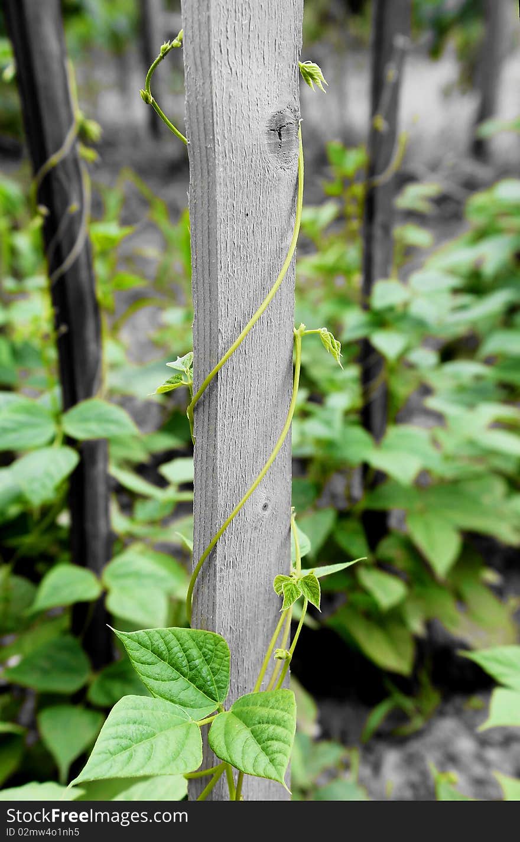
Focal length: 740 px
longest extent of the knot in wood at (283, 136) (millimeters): 31
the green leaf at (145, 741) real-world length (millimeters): 67
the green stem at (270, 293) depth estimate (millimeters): 397
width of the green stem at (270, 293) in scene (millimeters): 3
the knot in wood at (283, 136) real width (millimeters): 16
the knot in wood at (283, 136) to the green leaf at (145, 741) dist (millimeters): 313
